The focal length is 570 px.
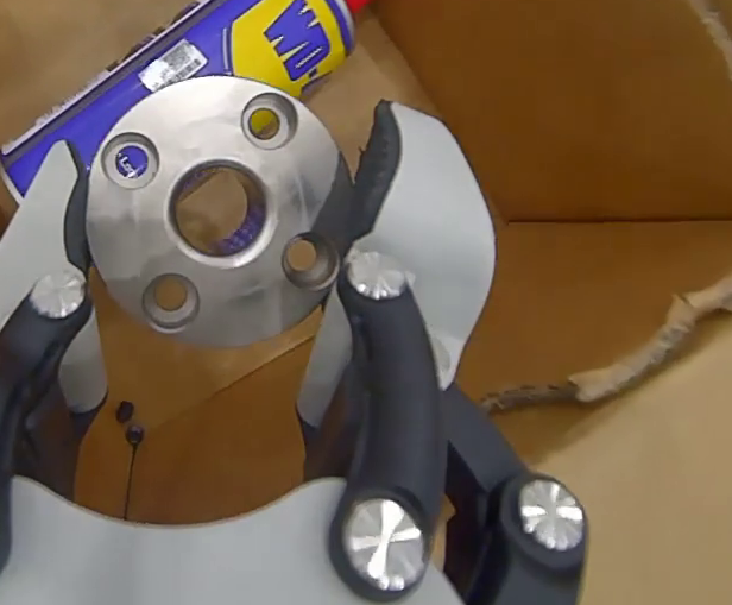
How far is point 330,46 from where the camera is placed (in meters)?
0.228

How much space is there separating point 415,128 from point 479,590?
0.064 meters

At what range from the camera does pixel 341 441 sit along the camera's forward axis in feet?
0.291

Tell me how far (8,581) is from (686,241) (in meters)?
0.208

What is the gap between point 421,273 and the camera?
0.300ft

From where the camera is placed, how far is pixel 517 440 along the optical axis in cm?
17.3

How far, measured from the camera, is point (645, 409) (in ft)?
0.554

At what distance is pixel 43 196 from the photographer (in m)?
0.092

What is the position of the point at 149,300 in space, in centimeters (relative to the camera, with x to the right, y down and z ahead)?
(-4.2, 0.1, 10.7)

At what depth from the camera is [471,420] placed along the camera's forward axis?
0.094 meters

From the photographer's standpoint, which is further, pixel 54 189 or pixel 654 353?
pixel 654 353

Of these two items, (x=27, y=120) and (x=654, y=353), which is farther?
(x=27, y=120)

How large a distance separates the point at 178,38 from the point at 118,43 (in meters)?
0.072

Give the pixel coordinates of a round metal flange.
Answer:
(216, 225)

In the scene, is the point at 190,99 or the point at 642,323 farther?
the point at 642,323

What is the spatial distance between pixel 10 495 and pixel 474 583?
58 mm

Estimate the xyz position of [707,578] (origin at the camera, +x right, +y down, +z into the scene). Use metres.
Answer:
(0.081, 0.065, 0.175)

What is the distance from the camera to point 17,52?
0.764 ft
